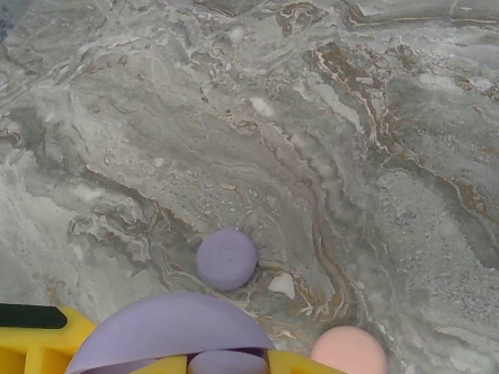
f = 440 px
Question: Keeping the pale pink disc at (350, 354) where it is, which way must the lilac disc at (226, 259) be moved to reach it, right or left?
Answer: Right.

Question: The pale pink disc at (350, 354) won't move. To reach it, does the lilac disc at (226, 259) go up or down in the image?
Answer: Down.

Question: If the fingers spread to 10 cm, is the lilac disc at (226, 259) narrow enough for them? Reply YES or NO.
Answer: YES.

